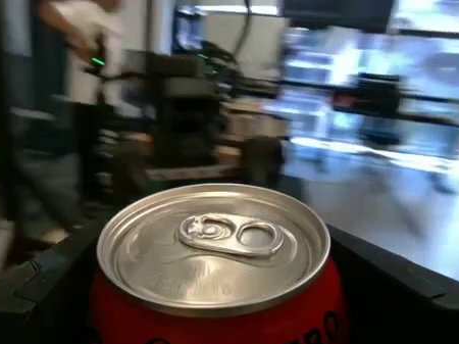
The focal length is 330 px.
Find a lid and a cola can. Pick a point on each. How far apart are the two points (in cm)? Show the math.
Lid: pixel (212, 250), depth ~ 7.8 cm
Cola can: pixel (217, 292), depth ~ 6.8 cm
Offset in the image plane ~ 0.7 cm
Depth offset = 7.8 - 6.8 = 1.0 cm
Total distance = sqrt(offset in the image plane**2 + depth offset**2) = sqrt(0.7**2 + 1.0**2) = 1.2 cm
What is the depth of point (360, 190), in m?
3.486
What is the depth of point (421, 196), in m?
3.471
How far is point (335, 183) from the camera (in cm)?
361.7
